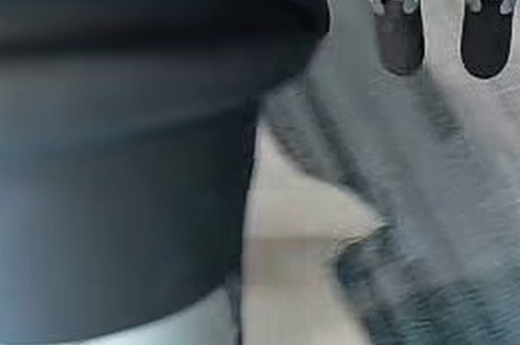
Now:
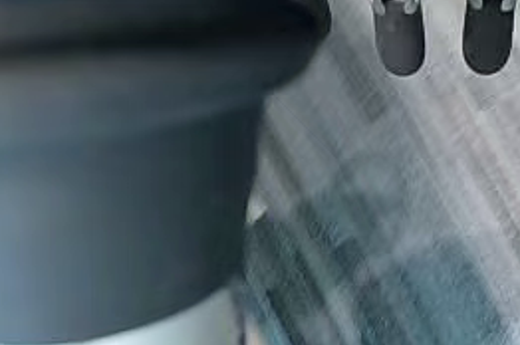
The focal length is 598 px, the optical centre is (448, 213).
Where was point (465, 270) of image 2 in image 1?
out of view
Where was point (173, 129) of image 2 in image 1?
on the gripper
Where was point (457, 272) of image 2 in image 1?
out of view
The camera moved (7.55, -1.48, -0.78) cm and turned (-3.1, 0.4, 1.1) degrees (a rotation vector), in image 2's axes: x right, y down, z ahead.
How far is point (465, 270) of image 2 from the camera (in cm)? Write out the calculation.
In image 1: out of view, so can't triangulate
Depth by eye ≈ 63.7 cm
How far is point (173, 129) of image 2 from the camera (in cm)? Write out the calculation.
In image 1: it moves with the camera, so can't triangulate
Depth by eye ≈ 5.4 cm
